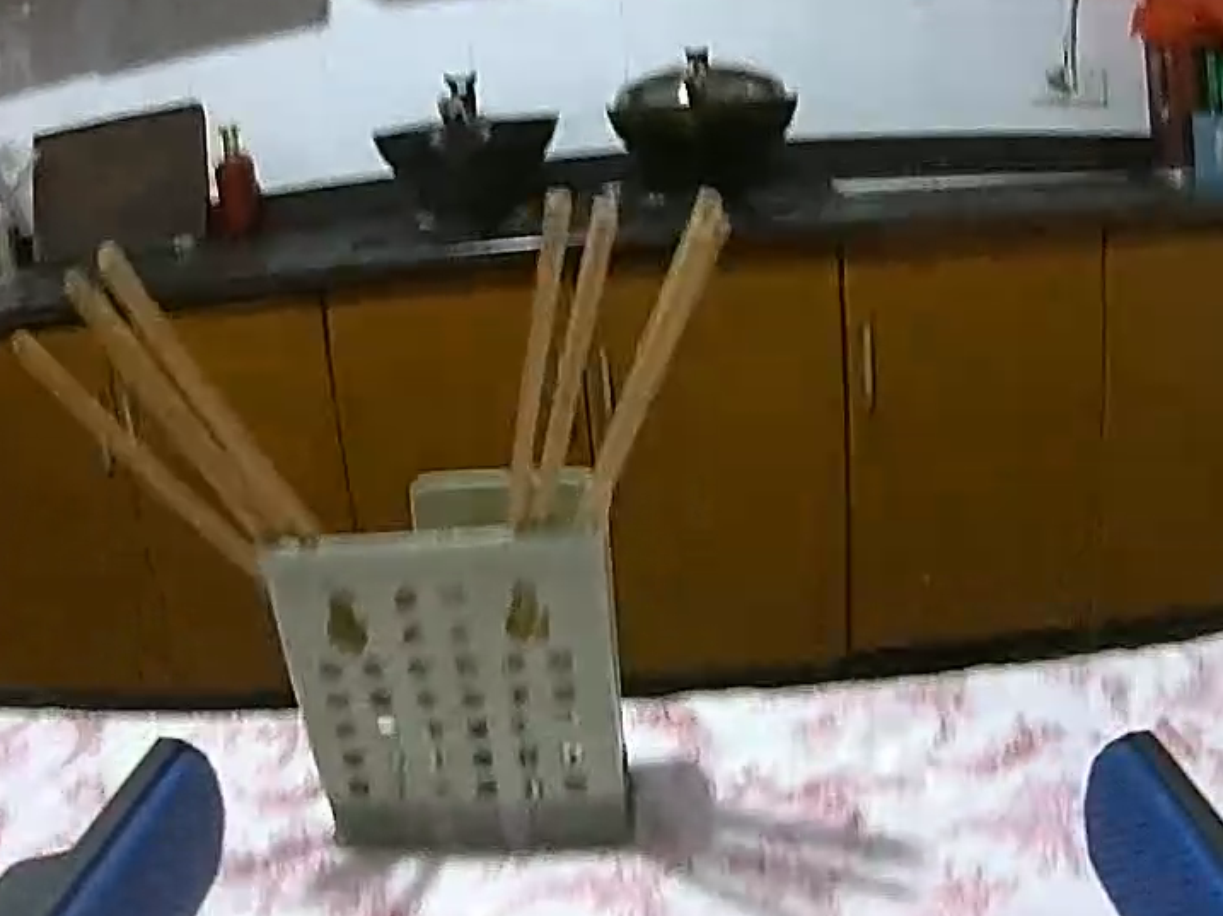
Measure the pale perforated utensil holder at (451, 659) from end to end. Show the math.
True size ≈ 15.8 cm
Opposite edges: (427, 475), (459, 846)
Size in the image = √((459 - 427)² + (846 - 475)²) = 372 px
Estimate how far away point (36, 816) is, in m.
0.43
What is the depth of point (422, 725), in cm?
40.1
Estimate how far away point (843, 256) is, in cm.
149.0
